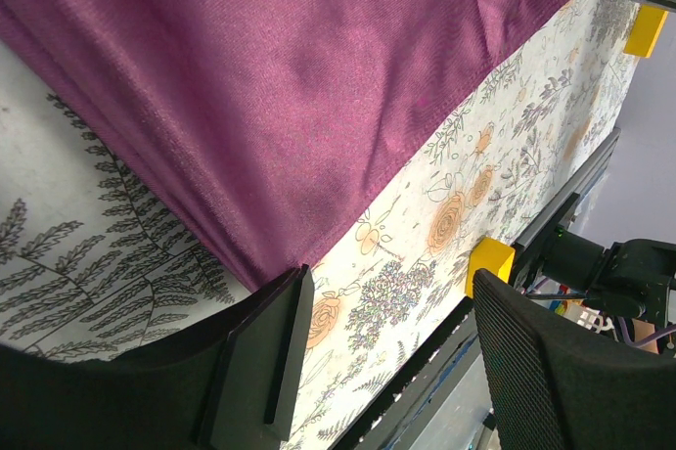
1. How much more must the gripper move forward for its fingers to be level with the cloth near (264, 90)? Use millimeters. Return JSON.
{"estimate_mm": 15}
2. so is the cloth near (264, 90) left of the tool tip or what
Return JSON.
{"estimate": true}
